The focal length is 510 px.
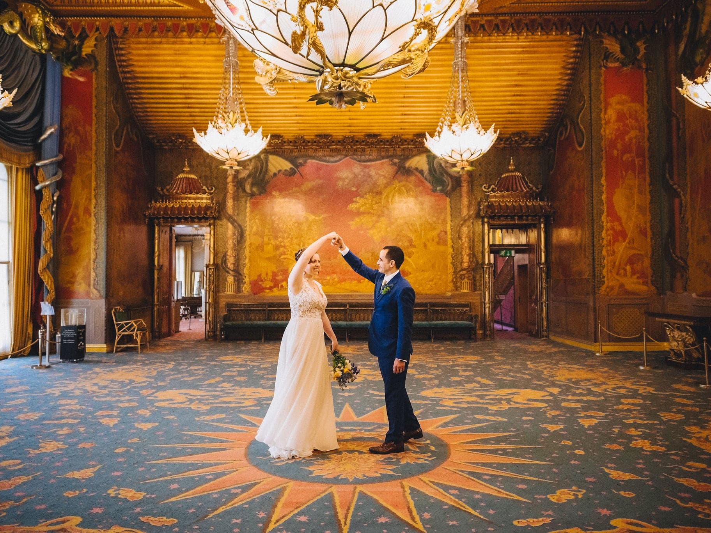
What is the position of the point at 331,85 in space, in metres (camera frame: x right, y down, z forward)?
(-0.13, -0.99, 2.78)

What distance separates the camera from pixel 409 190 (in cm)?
1282

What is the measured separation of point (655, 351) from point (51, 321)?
39.0ft

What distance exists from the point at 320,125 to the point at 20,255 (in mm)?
7008

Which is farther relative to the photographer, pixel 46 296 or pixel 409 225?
pixel 409 225

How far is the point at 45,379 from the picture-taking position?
7.12 metres

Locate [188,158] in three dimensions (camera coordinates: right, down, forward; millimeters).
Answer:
(-4241, -2744, 12806)

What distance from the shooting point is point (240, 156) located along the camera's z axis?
27.6 ft

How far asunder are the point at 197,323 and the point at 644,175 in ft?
50.0

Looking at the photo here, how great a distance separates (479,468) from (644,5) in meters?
10.1

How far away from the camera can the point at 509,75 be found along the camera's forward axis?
444 inches

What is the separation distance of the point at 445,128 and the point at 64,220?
24.9ft

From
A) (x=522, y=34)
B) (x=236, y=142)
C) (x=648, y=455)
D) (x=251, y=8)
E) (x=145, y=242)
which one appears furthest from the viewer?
(x=145, y=242)

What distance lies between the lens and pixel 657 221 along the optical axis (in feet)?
33.2

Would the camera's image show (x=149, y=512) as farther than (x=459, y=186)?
No

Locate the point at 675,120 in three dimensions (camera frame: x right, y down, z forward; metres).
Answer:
(6.03, -2.76, 9.63)

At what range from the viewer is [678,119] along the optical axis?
9.54m

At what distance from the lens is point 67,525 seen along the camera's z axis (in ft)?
8.92

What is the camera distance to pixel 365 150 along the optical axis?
12942mm

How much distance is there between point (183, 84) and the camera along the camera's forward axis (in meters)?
11.3

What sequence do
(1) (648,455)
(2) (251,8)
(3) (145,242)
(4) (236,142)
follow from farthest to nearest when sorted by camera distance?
1. (3) (145,242)
2. (4) (236,142)
3. (1) (648,455)
4. (2) (251,8)

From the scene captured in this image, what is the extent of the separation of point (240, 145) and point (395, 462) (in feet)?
20.1

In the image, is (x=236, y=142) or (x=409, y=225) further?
(x=409, y=225)
